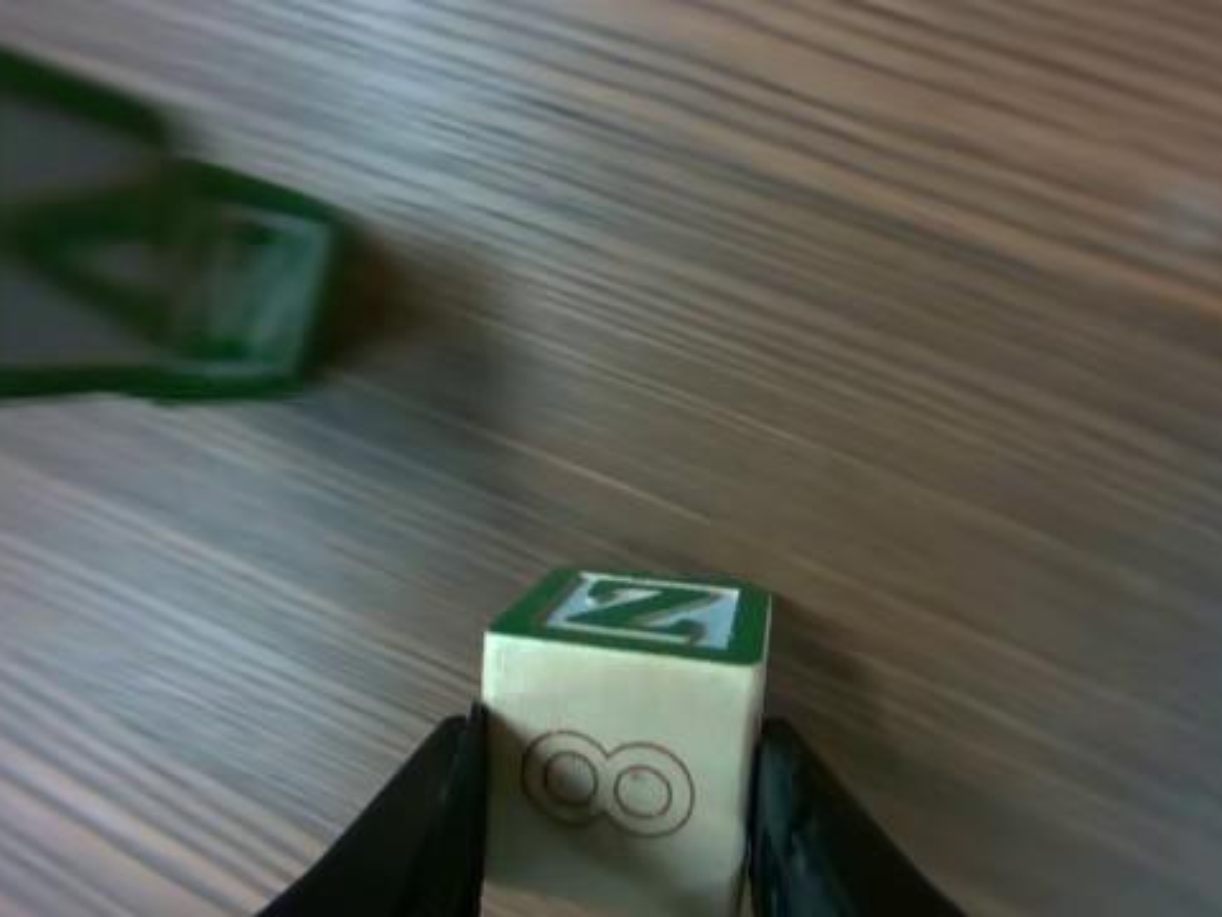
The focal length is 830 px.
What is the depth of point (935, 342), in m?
0.104
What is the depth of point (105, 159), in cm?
7.3
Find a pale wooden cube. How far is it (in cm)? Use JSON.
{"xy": [625, 653], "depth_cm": 8.4}
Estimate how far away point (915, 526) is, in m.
0.107
